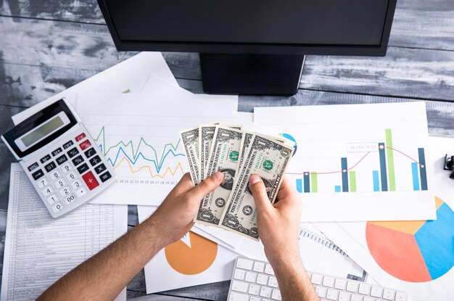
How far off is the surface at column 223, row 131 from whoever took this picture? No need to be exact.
Somewhere near 40 in.
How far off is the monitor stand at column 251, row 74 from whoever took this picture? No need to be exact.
Somewhere near 44 in.
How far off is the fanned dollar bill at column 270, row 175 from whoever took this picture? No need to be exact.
Somewhere near 40 in.
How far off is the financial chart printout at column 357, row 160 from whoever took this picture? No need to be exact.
Somewhere near 43 in.
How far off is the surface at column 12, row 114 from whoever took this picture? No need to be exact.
Somewhere near 46 in.
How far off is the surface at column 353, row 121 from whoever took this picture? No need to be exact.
Somewhere near 44 in.
